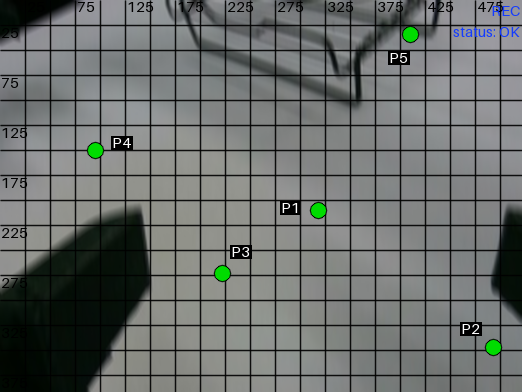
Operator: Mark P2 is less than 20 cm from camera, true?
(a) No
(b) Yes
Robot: (b) Yes
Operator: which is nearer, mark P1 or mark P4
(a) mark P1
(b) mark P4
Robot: (a) mark P1
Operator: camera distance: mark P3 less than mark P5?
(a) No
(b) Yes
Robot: (b) Yes
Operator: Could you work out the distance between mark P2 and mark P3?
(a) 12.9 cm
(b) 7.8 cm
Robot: (a) 12.9 cm
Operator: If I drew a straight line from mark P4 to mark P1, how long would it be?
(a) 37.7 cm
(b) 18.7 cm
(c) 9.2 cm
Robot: (b) 18.7 cm
